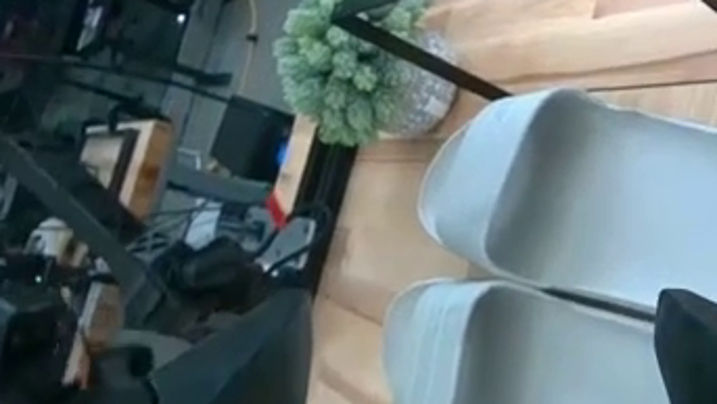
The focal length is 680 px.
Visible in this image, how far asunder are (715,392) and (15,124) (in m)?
0.655

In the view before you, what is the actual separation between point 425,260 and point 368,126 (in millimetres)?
116

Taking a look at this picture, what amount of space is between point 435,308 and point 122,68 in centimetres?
423.8

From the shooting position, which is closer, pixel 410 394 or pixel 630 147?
pixel 630 147

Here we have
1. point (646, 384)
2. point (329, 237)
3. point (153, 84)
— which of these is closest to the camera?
point (646, 384)

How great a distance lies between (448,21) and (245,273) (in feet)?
1.004

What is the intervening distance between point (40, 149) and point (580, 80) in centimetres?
46.7

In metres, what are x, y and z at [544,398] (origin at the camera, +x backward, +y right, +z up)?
(-0.306, 0.086, -0.091)

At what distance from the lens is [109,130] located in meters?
2.008

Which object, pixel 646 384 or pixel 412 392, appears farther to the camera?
pixel 412 392

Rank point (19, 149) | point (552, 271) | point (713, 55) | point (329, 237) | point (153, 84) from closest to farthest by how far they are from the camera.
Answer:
1. point (552, 271)
2. point (713, 55)
3. point (19, 149)
4. point (329, 237)
5. point (153, 84)

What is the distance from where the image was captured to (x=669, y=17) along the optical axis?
0.395 meters

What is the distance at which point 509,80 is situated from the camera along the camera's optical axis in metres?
0.517

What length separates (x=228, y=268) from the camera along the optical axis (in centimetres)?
65.2

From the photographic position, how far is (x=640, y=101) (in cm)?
39.7

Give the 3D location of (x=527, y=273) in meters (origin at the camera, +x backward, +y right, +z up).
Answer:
(-0.316, 0.081, -0.034)

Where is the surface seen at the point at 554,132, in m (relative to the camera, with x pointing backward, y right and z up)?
(-0.319, 0.095, 0.033)

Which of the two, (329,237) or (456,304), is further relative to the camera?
(329,237)

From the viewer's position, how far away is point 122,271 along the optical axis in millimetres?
616

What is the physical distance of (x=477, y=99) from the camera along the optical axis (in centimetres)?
54.6

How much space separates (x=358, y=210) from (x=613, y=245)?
1.275 feet

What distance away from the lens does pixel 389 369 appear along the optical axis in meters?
0.405

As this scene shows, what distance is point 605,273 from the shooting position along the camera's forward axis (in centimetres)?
29.4
